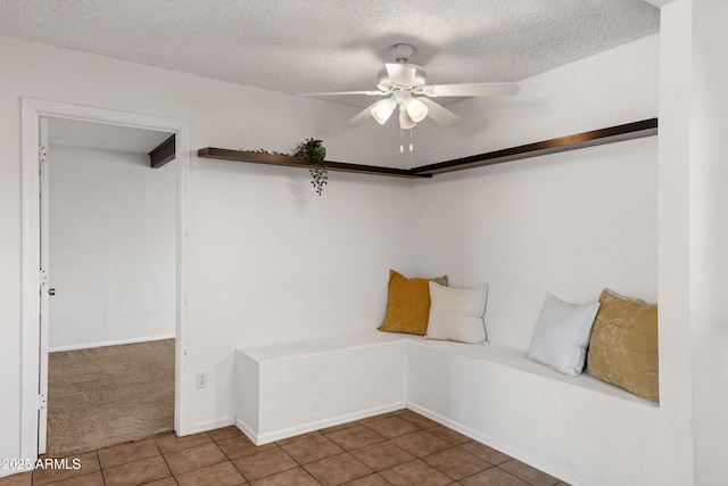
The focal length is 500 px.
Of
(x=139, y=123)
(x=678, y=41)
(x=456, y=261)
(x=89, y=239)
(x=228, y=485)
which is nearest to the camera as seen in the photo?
(x=678, y=41)

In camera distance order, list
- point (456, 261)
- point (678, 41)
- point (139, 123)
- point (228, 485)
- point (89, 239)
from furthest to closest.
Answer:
point (89, 239)
point (456, 261)
point (139, 123)
point (228, 485)
point (678, 41)

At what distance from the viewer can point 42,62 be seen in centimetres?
292

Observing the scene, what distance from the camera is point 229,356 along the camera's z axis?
141 inches

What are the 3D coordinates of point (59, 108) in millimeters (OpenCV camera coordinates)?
(-1821, -803, 2965)

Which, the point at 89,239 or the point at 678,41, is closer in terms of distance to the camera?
the point at 678,41

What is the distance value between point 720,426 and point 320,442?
7.24 feet

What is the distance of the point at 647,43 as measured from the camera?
281cm

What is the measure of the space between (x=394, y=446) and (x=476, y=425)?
56cm

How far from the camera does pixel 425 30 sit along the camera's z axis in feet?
8.82

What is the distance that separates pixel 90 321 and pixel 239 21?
4.79 meters

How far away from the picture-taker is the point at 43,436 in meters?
3.02

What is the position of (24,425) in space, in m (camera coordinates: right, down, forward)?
(-1.98, 1.06, 2.89)

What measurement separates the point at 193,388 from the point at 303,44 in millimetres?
2380

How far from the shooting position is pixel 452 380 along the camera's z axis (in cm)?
346

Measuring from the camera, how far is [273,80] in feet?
11.6

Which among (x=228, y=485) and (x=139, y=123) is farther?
(x=139, y=123)

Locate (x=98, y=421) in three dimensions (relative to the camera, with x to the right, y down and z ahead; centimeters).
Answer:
(-192, 129, 358)

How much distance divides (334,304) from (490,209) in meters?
1.46

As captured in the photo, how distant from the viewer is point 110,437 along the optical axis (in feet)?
10.8

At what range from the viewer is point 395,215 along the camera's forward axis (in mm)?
4445

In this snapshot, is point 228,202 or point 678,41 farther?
point 228,202

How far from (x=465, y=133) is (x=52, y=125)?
395 cm
